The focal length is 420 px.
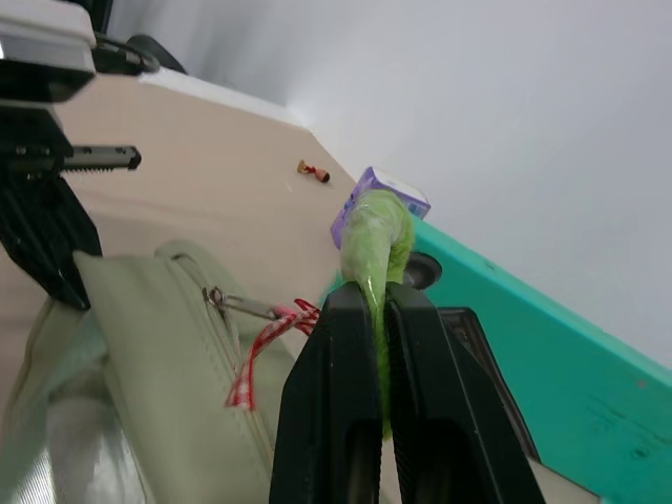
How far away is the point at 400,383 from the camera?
70mm

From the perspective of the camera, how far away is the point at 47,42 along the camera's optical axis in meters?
0.156

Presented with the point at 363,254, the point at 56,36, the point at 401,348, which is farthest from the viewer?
the point at 56,36

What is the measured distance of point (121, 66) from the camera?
0.202 metres

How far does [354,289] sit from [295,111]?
838mm

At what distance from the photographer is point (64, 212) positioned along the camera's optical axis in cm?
19.4

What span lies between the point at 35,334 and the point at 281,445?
0.172 metres

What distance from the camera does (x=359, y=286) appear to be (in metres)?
0.088

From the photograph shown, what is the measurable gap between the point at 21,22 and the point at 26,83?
2.5cm

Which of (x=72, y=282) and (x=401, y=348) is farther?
(x=72, y=282)

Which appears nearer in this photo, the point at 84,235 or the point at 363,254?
the point at 363,254

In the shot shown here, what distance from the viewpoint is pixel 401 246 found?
115mm

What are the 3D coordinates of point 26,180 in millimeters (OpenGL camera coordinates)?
(-136, 33, -183)

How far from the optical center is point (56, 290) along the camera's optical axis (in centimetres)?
18.2

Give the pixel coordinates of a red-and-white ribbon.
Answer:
(258, 344)

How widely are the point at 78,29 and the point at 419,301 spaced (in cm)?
17.4

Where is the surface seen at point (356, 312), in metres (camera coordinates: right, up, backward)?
(0.005, -0.011, -0.075)

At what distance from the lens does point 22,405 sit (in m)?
0.180
